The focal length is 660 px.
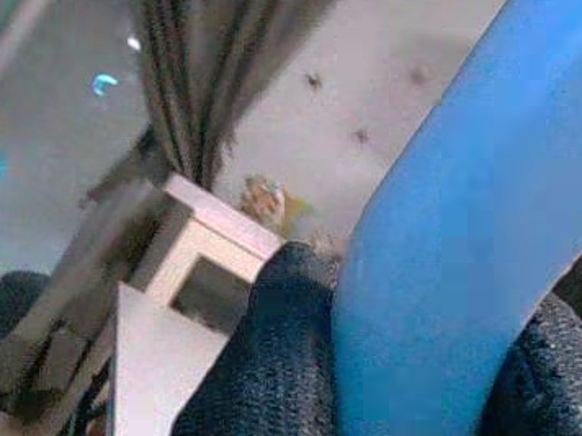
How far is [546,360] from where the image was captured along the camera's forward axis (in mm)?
65

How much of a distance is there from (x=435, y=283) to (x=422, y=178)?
11 millimetres

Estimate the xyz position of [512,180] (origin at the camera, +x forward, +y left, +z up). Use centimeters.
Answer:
(6.3, -2.2, 0.4)

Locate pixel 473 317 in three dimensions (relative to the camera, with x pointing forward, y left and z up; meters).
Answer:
(0.066, -0.019, -0.010)

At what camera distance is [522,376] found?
0.065 m

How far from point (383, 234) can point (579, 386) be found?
0.025 meters

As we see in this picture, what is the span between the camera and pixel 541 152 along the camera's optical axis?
0.206 ft

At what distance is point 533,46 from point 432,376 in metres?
0.035

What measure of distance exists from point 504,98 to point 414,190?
0.013m

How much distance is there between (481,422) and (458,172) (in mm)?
28

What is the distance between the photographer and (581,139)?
6.3 cm

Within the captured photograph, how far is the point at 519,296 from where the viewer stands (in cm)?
6.7

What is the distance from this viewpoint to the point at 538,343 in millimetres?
67

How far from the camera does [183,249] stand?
1218 mm

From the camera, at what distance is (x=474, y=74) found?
68mm

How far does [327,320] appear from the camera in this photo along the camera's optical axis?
2.91 inches

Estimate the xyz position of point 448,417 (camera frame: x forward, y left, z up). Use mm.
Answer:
(70, -17, -22)
